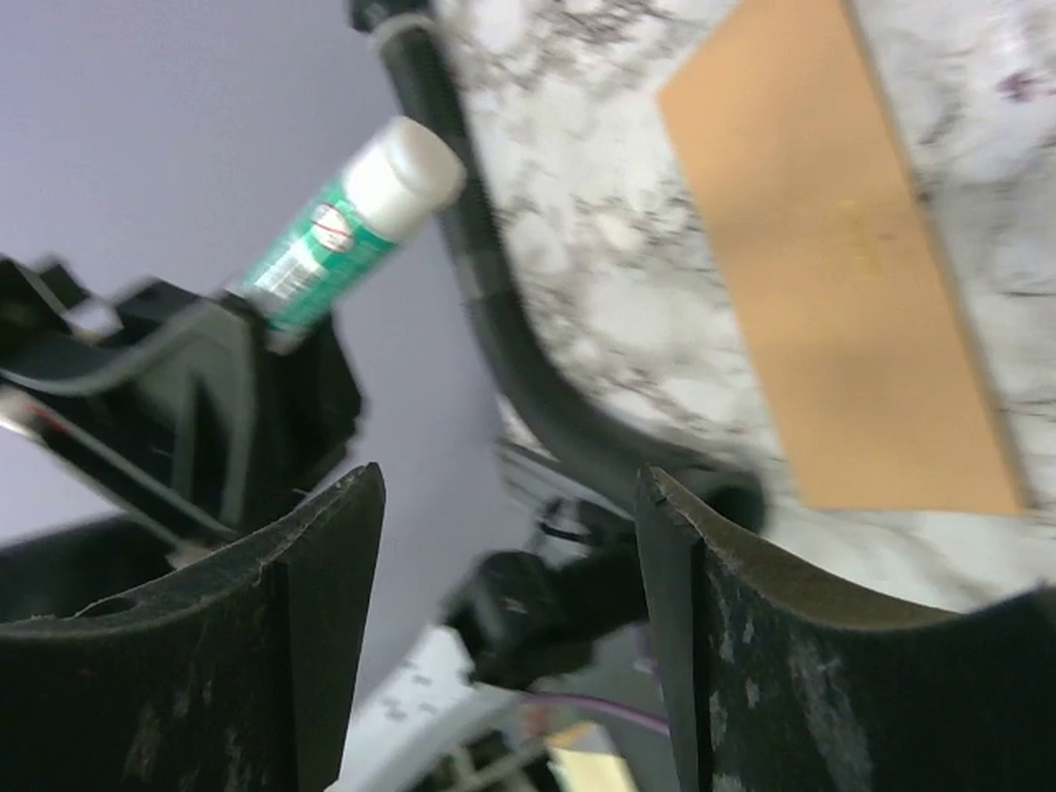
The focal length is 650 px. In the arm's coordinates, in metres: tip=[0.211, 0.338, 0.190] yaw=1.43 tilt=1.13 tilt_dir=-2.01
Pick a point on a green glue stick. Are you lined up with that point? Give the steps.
Green glue stick: at (405, 174)
Where the gripper would land if lowered vertically: (995, 316)
Gap right in the image: about -0.017 m
Gap up in the image: about 0.067 m
Image right, in the arm's axes = (cos(yaw), sin(yaw)) = (cos(1.43), sin(1.43)) = (0.140, 0.990)
Image up, in the arm's axes = (-sin(yaw), cos(yaw)) = (-0.990, 0.140)
Move = gap right * image right + gap up * image up = -0.017 * (0.140, 0.990) + 0.067 * (-0.990, 0.140) = (-0.069, -0.007) m
Target = tip + move = (0.211, 0.338) + (-0.069, -0.007) = (0.142, 0.331) m
Distance to move = sqrt((-0.069)^2 + (-0.007)^2) = 0.069 m
Lined up (within 0.02 m)? 0.069 >= 0.02, so no
